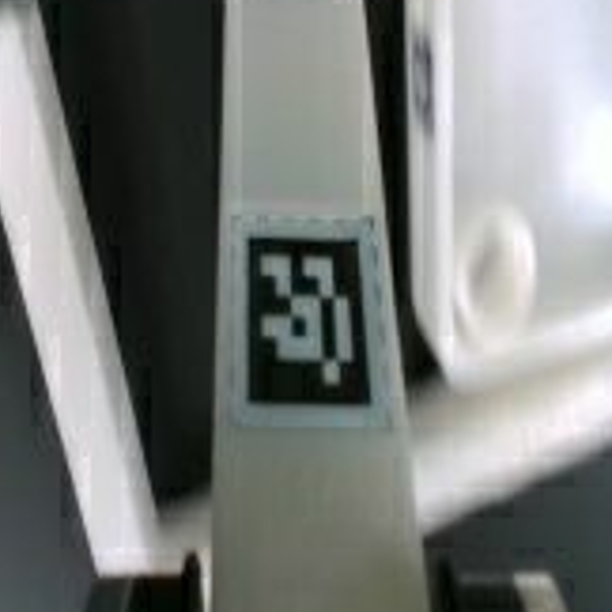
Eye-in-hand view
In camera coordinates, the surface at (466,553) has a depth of 12.2 inches.
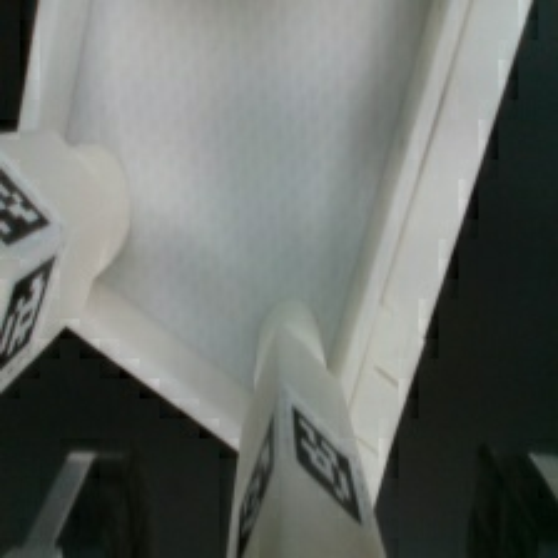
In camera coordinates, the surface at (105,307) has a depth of 7.1 inches.
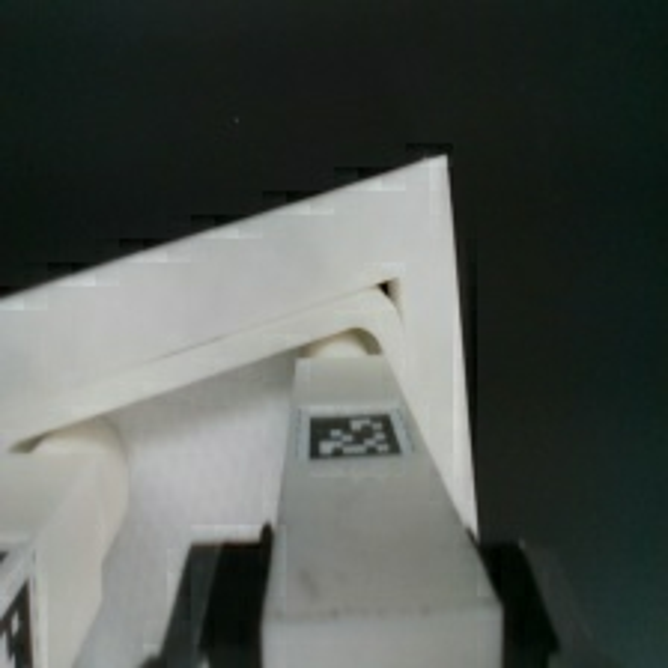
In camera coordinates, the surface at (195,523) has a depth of 7.8 inches.
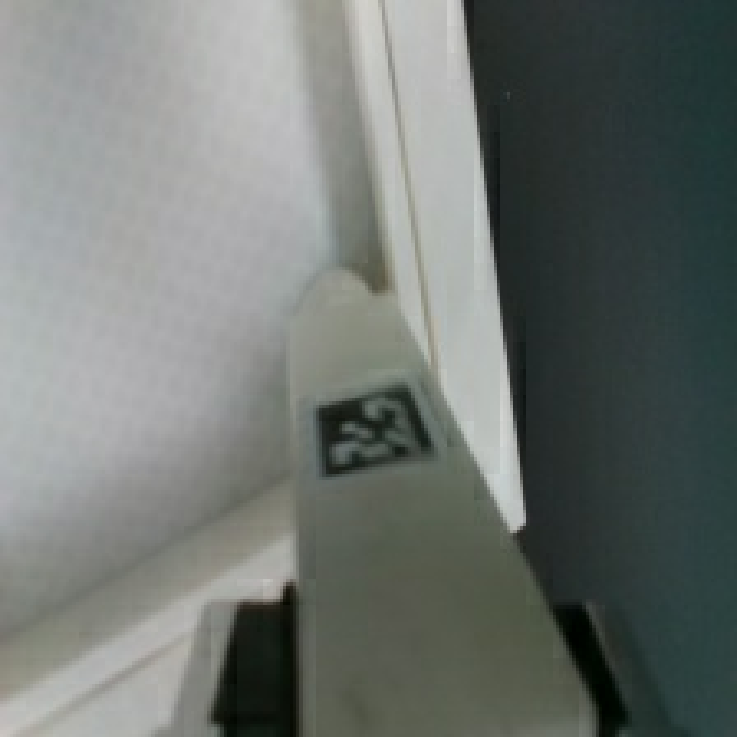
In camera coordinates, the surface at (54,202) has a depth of 6.3 inches.
